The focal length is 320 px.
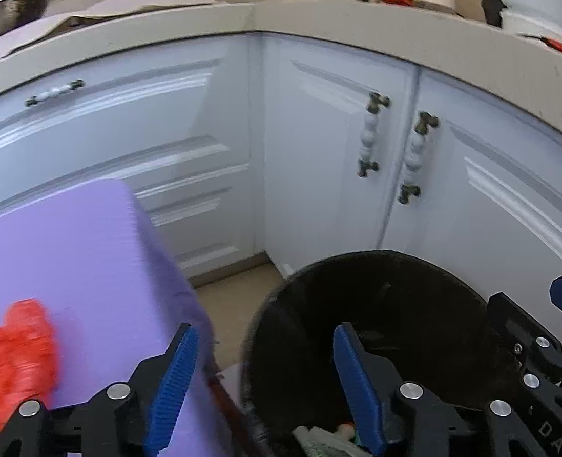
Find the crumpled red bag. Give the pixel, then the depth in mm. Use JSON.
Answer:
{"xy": [15, 362], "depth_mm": 102}

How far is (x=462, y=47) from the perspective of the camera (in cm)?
21.7

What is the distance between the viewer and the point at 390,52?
300 millimetres

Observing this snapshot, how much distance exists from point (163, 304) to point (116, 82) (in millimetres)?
497

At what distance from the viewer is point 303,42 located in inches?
18.47

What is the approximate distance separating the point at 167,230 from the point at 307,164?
0.385 meters

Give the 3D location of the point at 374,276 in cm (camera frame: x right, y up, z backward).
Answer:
(10.3, -5.1, -33.6)

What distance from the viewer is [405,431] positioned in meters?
0.063

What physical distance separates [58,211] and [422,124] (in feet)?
1.269

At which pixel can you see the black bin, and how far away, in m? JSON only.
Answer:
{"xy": [368, 270], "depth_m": 0.331}

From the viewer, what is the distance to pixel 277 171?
713 millimetres

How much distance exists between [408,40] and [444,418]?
0.334 meters

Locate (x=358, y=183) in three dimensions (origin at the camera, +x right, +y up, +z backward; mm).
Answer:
(117, 68, -466)

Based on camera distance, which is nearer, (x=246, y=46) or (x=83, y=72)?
(x=83, y=72)

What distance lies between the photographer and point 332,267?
0.315m

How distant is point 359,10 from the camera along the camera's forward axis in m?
0.306

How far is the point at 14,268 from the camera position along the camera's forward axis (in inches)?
7.86

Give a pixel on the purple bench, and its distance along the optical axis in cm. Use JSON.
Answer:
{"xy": [102, 280], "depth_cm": 19.7}

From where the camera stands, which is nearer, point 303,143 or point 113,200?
point 113,200

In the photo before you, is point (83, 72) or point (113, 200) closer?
point (113, 200)
